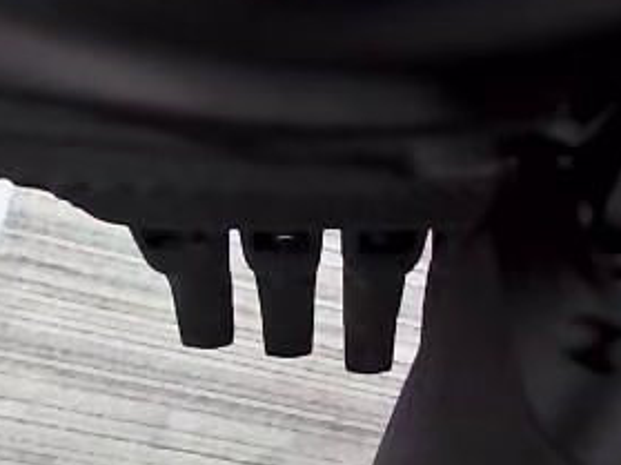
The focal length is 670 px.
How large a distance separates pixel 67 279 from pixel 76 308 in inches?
1.03

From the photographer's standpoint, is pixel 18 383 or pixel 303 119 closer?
pixel 303 119

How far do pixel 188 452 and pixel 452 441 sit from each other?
20.95 inches

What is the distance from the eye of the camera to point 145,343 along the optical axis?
1.884 feet

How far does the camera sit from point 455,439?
0.065 metres

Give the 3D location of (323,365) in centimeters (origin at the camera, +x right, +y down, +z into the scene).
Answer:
(1.3, 12.2, 60.1)

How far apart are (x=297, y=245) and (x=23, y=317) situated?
49.6 centimetres

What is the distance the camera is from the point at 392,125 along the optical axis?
0.187 ft

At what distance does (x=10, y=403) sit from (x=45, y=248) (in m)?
0.134

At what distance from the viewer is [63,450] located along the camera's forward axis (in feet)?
1.763

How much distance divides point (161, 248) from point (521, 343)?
83 mm

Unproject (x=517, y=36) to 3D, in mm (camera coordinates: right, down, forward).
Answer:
(15, -14, 50)

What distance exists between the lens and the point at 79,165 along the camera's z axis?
0.213 feet

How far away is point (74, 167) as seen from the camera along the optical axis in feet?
0.215

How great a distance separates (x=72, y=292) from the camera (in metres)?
0.578

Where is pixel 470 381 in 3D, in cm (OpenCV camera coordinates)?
(1.6, 1.5, 6.4)

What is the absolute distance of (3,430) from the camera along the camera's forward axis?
0.536 metres

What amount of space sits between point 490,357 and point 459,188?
0.016 metres

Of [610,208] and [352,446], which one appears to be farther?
[352,446]

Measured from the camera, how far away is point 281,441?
0.577 m
